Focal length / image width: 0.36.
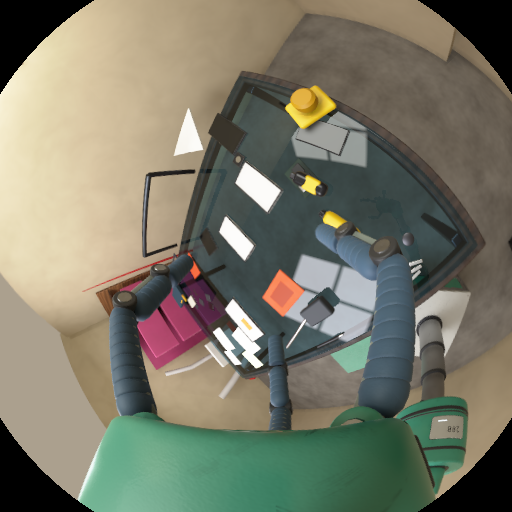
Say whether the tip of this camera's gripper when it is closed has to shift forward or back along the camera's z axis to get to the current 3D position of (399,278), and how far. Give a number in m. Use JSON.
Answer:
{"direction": "back", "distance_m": 0.115}

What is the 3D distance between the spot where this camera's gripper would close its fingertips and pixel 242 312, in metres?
1.007

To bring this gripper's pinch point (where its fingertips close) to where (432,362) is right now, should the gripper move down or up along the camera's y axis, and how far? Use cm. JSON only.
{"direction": "down", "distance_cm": 48.4}

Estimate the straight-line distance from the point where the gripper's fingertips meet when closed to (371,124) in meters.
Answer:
0.648

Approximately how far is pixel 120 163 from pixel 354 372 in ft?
9.939

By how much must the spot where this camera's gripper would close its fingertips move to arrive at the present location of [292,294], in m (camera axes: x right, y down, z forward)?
(0.163, 0.152, 0.652)

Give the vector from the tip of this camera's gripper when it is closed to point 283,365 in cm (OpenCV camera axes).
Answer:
(2.1, 7.8, -1.5)

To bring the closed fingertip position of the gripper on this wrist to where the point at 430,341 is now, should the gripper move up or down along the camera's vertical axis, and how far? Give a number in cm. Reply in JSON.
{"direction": "down", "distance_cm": 43.2}

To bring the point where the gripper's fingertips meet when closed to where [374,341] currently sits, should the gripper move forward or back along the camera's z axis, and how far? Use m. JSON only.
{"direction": "back", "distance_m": 0.122}

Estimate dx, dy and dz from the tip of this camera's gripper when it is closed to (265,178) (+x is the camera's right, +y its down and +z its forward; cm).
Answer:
(3.4, -34.7, 54.6)

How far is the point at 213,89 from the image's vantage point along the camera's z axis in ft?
3.409

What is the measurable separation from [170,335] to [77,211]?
169.9cm

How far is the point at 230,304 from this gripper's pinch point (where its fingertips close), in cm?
106.0

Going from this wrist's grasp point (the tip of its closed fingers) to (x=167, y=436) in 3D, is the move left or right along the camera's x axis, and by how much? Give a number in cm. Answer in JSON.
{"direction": "left", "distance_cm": 1.9}

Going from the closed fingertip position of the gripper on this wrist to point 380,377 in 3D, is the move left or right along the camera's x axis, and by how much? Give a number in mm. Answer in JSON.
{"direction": "right", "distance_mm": 27}

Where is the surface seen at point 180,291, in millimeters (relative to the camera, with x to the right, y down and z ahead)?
(-719, 338, 1616)

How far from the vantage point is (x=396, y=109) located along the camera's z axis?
0.684 m

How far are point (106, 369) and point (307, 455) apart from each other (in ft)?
11.415

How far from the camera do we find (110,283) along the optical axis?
72.77 inches

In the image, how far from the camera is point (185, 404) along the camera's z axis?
2.080m
